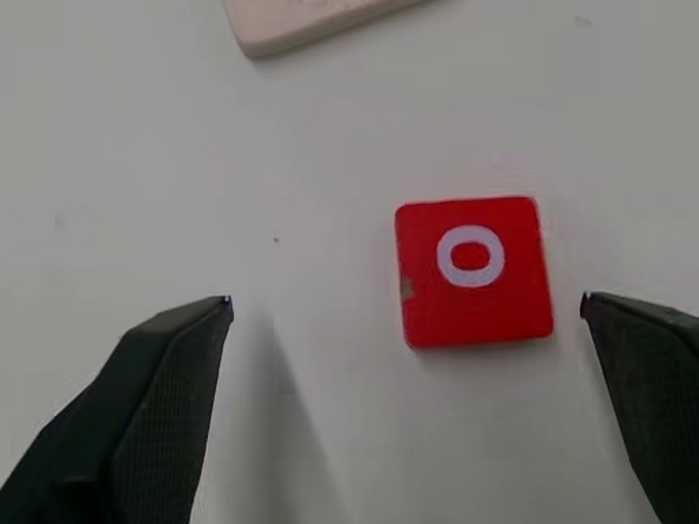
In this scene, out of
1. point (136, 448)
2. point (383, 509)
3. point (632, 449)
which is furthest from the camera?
point (383, 509)

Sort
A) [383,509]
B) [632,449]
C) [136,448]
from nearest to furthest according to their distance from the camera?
[136,448]
[632,449]
[383,509]

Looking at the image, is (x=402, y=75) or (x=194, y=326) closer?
(x=194, y=326)

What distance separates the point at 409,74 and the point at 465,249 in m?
0.057

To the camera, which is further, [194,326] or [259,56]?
[259,56]

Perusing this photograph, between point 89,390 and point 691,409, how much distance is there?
0.255 ft

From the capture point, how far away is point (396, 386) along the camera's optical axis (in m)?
0.127

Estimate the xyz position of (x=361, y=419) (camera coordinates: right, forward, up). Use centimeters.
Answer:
(0.3, 12.6, -3.7)

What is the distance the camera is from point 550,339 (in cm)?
12.6

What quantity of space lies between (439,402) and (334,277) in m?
0.039

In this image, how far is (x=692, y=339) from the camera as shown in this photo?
73 millimetres

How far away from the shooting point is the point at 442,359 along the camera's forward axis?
5.01 inches

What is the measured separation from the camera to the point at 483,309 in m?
0.117

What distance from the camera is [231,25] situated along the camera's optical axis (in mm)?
149

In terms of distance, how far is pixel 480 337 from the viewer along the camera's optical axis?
0.382 ft

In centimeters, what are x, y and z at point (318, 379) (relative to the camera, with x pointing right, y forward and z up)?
(-0.7, 12.9, -2.8)

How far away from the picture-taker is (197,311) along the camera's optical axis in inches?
3.50

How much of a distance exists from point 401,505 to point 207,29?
135 millimetres

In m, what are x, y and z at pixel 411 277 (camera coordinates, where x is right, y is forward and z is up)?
(0.014, 0.121, -0.003)

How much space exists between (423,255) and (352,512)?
0.061 meters

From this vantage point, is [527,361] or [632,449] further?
[527,361]

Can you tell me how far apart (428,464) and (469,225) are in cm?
5.6

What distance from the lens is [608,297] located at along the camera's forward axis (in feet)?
0.322
